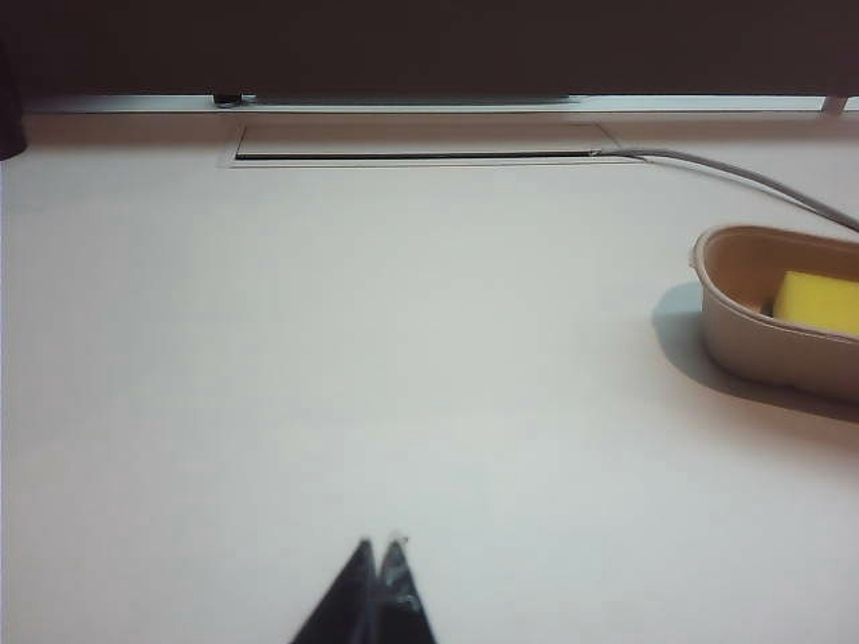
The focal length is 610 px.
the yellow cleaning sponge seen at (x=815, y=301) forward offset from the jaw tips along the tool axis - 229 millimetres
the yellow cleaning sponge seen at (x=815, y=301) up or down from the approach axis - down
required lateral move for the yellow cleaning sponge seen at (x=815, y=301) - right
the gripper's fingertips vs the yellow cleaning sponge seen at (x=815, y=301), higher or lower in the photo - lower
